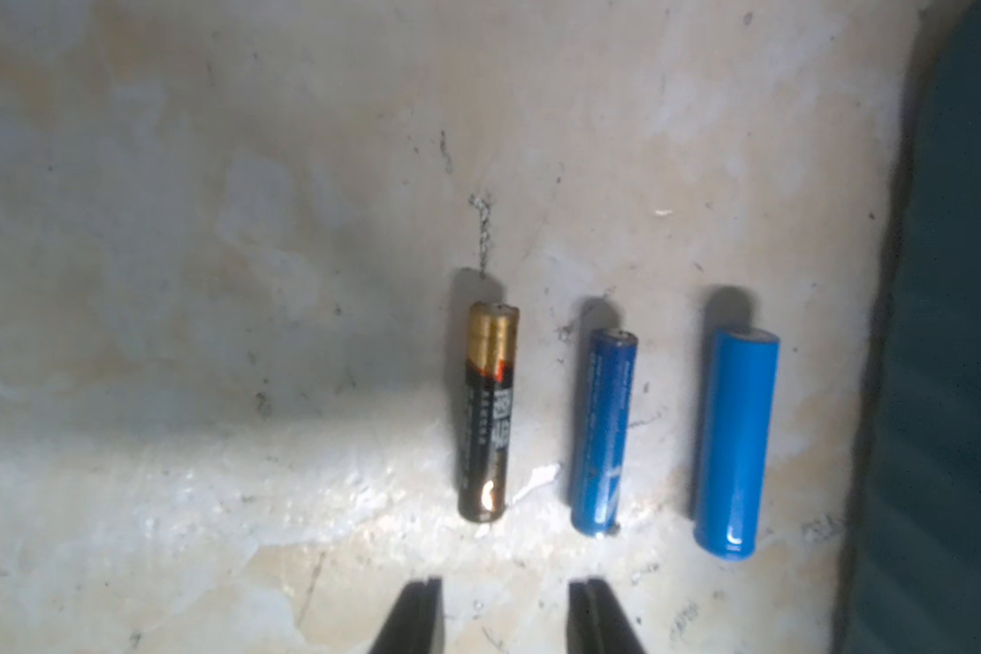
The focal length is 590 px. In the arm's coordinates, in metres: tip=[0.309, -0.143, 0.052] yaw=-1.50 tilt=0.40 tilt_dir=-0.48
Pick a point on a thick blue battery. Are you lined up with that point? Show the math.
Thick blue battery: pixel (745, 349)
Going straight down, the gripper lands at: (493, 508)
Error right in the image ≈ 0.054 m
Error up in the image ≈ 0.030 m
Image right, in the arm's axes = (cos(yaw), sin(yaw)) = (cos(-1.50), sin(-1.50)) = (0.071, -0.997)
Image up, in the arm's axes = (-sin(yaw), cos(yaw)) = (0.997, 0.071)
Move = error right * image right + error up * image up = 0.054 * (0.071, -0.997) + 0.030 * (0.997, 0.071) = (0.034, -0.052) m
New position = tip + move = (0.309, -0.143) + (0.034, -0.052) = (0.343, -0.195) m
Length of the move = sqrt(0.034^2 + (-0.052)^2) = 0.062 m
Lined up (within 0.02 m)? 0.062 >= 0.02, so no
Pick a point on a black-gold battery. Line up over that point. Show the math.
Black-gold battery: pixel (491, 327)
Going straight down, the gripper lands at: (493, 508)
Error right in the image ≈ 0.000 m
Error up in the image ≈ 0.036 m
Image right, in the arm's axes = (cos(yaw), sin(yaw)) = (cos(-1.50), sin(-1.50)) = (0.071, -0.997)
Image up, in the arm's axes = (-sin(yaw), cos(yaw)) = (0.997, 0.071)
Move = error right * image right + error up * image up = 0.000 * (0.071, -0.997) + 0.036 * (0.997, 0.071) = (0.036, 0.003) m
New position = tip + move = (0.309, -0.143) + (0.036, 0.003) = (0.345, -0.140) m
Length of the move = sqrt(0.036^2 + 0.003^2) = 0.036 m
Lined up already (within 0.02 m)? 0.036 >= 0.02, so no
